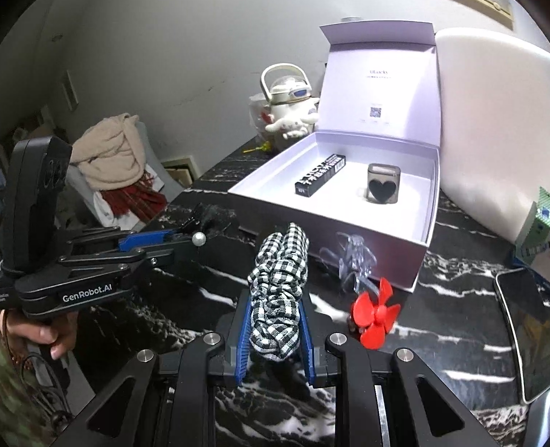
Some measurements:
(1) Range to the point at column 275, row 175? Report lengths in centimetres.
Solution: 32.1 cm
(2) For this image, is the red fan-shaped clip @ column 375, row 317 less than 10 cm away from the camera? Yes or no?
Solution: no
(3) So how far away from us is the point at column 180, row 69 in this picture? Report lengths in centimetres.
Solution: 68.1 cm
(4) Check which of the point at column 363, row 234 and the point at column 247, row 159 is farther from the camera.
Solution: the point at column 247, row 159
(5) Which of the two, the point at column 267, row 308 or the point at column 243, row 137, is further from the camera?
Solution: the point at column 243, row 137
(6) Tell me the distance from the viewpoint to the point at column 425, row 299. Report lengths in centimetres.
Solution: 16.0 cm
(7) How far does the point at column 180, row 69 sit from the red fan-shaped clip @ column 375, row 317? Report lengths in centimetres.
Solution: 98.6 cm
